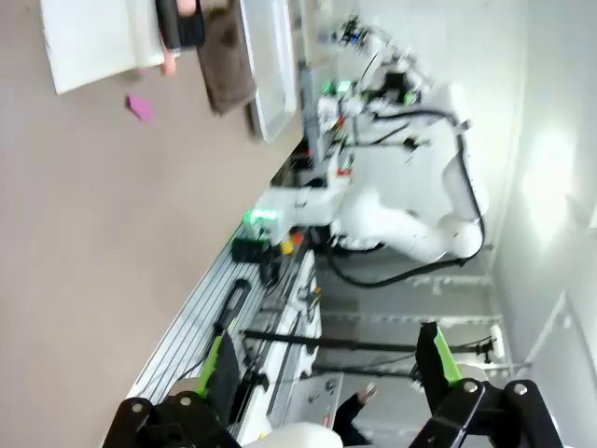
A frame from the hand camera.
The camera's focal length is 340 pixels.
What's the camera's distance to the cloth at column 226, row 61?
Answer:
Around 53.2 cm.
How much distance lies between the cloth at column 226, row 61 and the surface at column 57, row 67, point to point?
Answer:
Around 34.9 cm.
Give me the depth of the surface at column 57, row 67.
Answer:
Around 23.0 cm.
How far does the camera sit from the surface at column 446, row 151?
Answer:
Around 335.9 cm.
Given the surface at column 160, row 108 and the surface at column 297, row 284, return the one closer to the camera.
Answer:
The surface at column 160, row 108.
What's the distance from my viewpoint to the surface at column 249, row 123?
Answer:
Around 68.6 cm.
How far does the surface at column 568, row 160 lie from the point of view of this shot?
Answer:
Around 200.8 cm.
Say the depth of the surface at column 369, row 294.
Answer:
Around 379.2 cm.
